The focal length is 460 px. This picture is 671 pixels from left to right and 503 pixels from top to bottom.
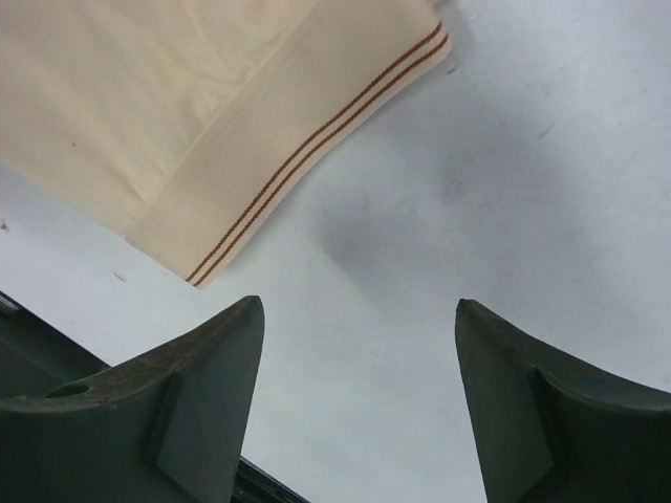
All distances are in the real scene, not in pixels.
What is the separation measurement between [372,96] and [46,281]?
17.3cm

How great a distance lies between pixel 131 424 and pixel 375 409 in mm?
193

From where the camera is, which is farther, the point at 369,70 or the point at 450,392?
the point at 450,392

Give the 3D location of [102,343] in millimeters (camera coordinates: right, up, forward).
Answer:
(-118, -46, 238)

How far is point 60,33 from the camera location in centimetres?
15.3

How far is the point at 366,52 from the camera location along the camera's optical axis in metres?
0.144

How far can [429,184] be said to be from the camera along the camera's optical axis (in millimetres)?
167

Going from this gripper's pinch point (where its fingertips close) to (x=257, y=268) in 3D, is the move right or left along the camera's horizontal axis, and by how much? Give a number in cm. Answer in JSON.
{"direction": "left", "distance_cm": 4.1}

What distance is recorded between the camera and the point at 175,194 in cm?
18.2

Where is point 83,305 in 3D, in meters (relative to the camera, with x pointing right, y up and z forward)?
(-0.120, -0.026, 0.224)

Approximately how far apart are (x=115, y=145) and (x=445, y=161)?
12.2 cm

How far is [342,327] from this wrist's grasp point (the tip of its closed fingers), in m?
0.066

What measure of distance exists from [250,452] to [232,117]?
0.679ft

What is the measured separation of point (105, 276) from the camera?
21.2 cm

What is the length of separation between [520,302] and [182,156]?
149mm

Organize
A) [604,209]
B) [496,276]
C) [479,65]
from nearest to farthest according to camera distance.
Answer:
[479,65] < [604,209] < [496,276]

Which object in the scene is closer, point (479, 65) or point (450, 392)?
point (479, 65)

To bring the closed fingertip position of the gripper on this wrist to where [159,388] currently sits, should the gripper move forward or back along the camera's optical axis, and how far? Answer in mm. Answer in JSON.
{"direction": "back", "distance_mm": 72}

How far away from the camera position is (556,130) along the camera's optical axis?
150mm

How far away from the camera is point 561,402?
0.067 meters

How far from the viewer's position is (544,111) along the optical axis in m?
0.147

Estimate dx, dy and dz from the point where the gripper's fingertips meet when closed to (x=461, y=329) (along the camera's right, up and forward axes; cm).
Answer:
(3.1, -0.6, -1.3)

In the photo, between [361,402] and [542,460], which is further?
[361,402]

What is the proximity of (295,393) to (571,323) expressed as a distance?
142 millimetres

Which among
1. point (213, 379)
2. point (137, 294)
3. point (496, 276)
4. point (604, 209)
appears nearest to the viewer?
point (213, 379)

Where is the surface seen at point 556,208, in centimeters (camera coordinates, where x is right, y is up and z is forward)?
(8.3, 1.6, 16.5)

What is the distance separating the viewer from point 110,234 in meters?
0.198
